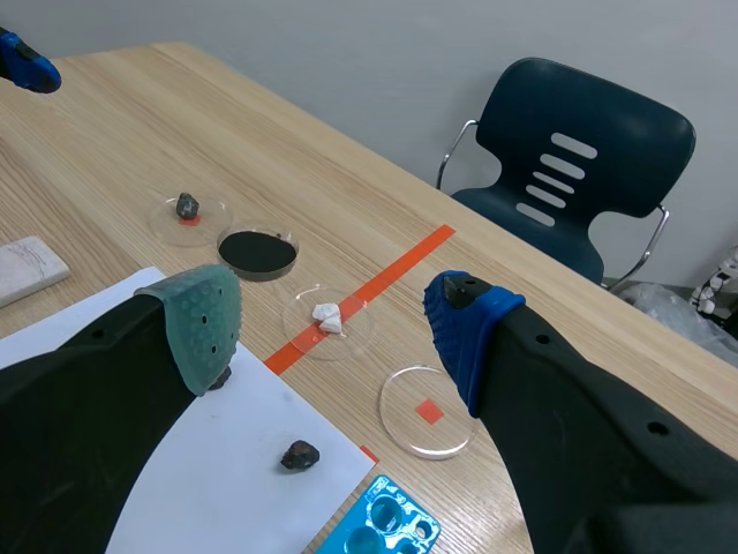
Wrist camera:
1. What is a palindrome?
A palindrome is a word or phrase that reads the same forwards and backwards.
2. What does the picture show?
A robot gripper with rubbery fingertips is over a wooden table holding small rocks, round clear dishes and a sheet of white paper.
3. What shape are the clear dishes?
Round and shallow
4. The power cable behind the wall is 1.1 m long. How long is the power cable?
1.1 m
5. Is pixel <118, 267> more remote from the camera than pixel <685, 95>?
no
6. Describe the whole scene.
Dark gripper fingers with blue and green tips reach over a light wooden table. On it are dark rocks, white chunks in a clear dish, other round dishes, white paper and strips of orange-red tape. A dark chair stands beyond the table against a plain grey wall.
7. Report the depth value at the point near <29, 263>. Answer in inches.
I'd say 16.7 inches.
